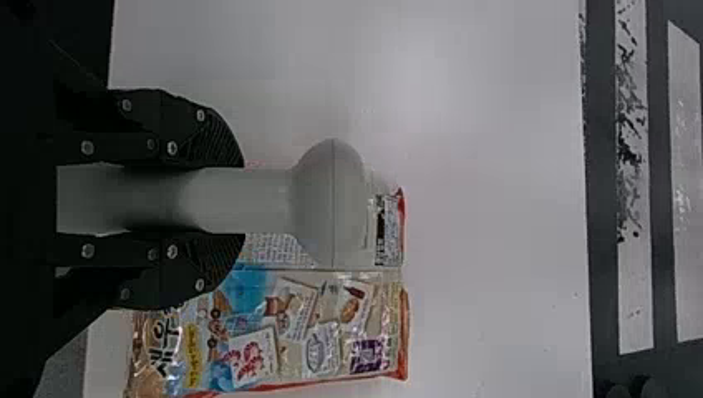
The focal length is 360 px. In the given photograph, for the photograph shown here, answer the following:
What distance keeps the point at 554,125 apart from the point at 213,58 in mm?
457

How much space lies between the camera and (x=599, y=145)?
200.1 cm

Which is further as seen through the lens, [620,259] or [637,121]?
[637,121]

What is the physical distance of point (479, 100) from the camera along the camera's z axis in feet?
1.440

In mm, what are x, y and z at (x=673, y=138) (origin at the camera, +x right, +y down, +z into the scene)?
(2218, -414, 2500)

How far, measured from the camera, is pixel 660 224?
2319 millimetres

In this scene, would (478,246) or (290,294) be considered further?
(478,246)

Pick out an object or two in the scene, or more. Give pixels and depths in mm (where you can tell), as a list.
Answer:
- scanner (332,203)
- snack bag (324,324): 268 mm

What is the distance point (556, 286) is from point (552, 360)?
97 millimetres

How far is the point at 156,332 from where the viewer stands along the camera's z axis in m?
0.220

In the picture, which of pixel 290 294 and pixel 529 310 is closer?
pixel 290 294

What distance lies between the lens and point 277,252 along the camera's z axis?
25.2 cm

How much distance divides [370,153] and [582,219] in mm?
373

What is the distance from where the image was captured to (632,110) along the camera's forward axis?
222.8 centimetres

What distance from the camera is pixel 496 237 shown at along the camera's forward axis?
436mm

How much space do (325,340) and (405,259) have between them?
0.129m

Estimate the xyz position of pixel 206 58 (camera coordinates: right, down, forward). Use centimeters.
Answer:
(-12.0, -11.0, 28.5)

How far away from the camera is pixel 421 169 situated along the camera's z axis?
1.263 feet
